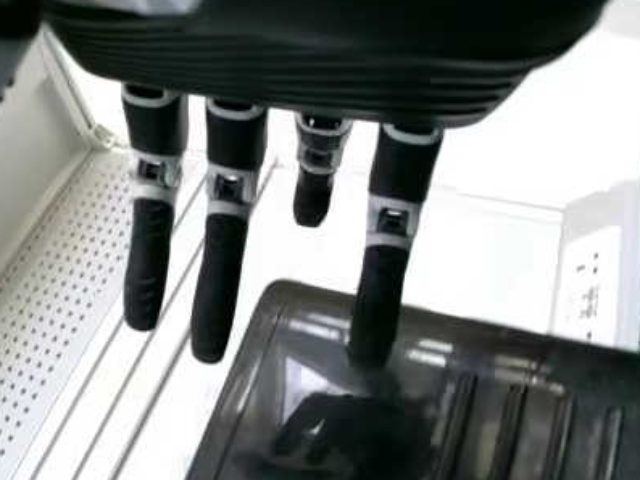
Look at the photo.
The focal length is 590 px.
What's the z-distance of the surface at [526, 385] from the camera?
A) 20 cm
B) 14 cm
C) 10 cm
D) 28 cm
A) 20 cm

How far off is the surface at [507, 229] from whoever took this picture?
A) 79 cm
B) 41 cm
A) 79 cm

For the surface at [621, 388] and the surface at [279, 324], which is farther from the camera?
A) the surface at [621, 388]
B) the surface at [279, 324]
B) the surface at [279, 324]

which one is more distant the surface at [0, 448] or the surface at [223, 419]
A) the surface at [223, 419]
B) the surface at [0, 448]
B) the surface at [0, 448]

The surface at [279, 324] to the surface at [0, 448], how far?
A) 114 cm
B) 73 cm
B) 73 cm

